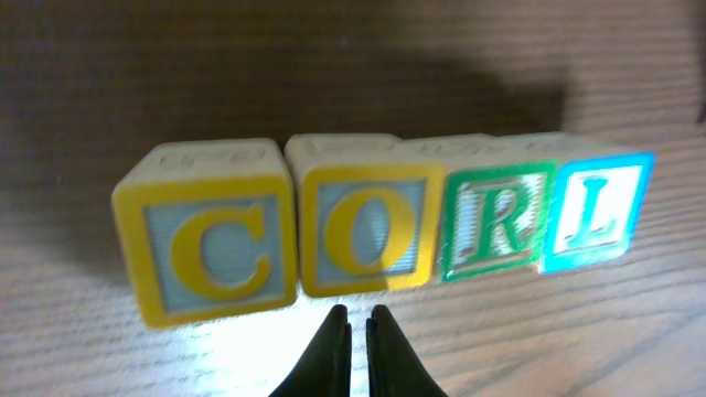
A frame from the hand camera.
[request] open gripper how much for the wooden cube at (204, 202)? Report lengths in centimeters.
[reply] 2.9 cm.
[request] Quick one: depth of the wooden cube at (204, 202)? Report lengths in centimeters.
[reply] 6.2 cm.
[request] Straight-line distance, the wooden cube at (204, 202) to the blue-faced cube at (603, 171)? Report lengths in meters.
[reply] 0.088 m.
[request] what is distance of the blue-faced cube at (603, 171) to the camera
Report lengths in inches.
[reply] 3.3 in.
